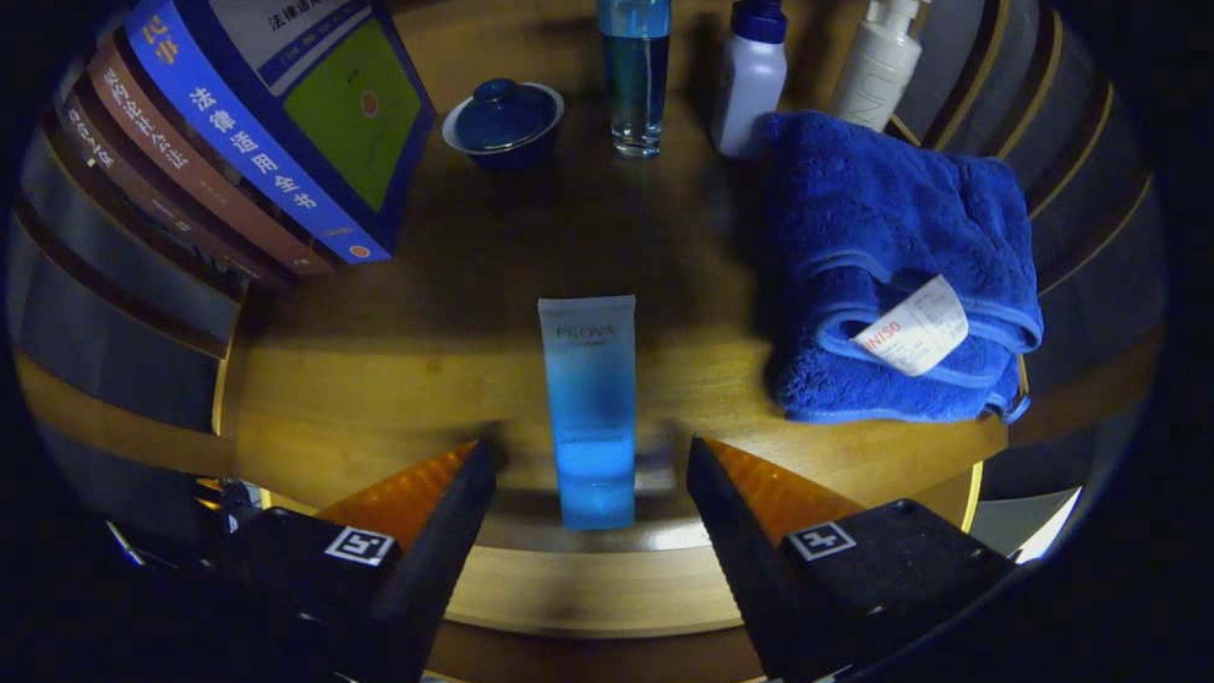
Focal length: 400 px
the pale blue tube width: 37 mm
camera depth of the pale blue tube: 197 mm
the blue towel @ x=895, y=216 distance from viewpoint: 131 mm
